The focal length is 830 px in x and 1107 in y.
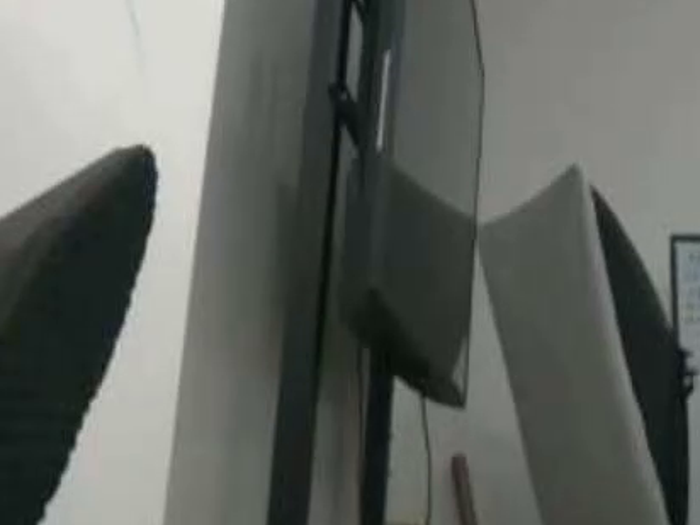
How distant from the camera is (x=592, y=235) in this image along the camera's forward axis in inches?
63.95

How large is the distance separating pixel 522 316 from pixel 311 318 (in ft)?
3.203

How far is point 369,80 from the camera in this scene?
94.5 centimetres

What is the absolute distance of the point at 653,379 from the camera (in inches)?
67.99

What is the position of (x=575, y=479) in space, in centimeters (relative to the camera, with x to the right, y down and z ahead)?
(51.4, 36.7, 184.3)

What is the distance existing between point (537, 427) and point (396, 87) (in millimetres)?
1247

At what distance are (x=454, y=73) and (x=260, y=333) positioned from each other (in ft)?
1.411

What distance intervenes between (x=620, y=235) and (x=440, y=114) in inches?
28.71

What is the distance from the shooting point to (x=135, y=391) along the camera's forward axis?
927mm

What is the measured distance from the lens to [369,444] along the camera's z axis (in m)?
1.459

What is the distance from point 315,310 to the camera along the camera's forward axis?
3.417 ft

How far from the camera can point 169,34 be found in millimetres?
990

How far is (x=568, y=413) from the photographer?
1.807 metres

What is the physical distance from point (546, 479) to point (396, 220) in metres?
1.244

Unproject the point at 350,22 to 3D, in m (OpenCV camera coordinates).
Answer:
(0.005, -0.259, 1.173)

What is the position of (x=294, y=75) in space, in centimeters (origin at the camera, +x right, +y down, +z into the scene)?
(-7.8, -21.1, 123.2)

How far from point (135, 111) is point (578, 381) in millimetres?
1115

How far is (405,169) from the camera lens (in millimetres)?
914
